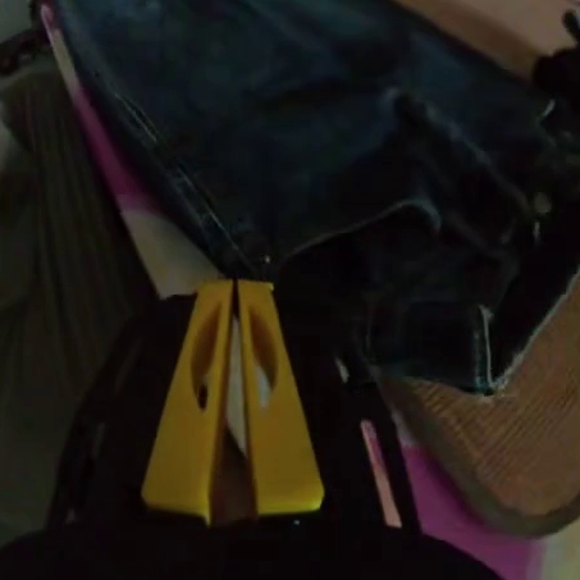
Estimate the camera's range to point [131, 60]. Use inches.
14.1 inches
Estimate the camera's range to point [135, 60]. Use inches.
14.1 inches
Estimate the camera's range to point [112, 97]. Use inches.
12.7 inches
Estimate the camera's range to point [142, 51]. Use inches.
14.5 inches
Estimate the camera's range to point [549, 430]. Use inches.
8.7 inches
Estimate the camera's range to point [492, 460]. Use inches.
8.2 inches
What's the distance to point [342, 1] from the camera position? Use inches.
18.4 inches
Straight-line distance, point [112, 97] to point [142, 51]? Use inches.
4.0 inches
